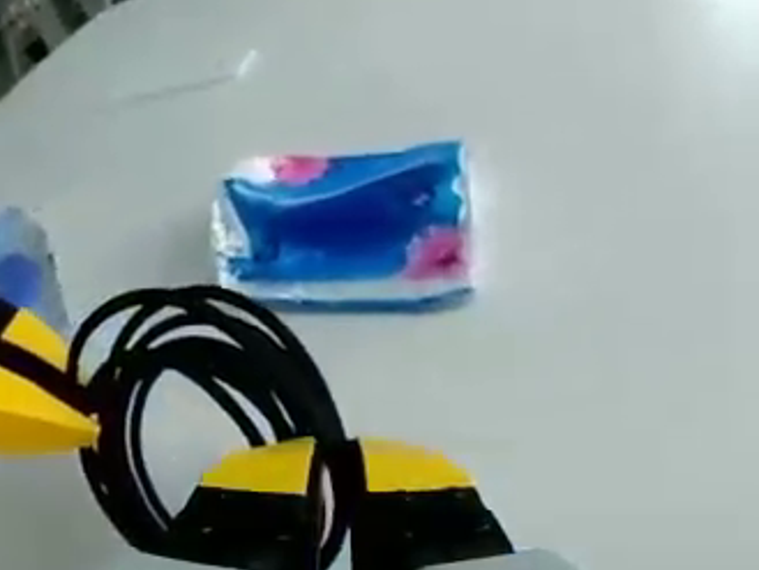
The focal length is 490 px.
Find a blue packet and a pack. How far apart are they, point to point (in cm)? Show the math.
Blue packet: at (12, 257), depth ≈ 34.9 cm
Pack: at (347, 222), depth ≈ 24.9 cm
Difference across the image ≈ 27.6 cm
Depth difference = 34.9 - 24.9 = 10.0 cm
Straight-line distance = √(difference across the image² + depth difference²) = √(27.6² + 10.0²) = 29.4 cm
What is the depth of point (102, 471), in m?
0.141
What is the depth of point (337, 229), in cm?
25.2
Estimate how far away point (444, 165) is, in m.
0.223
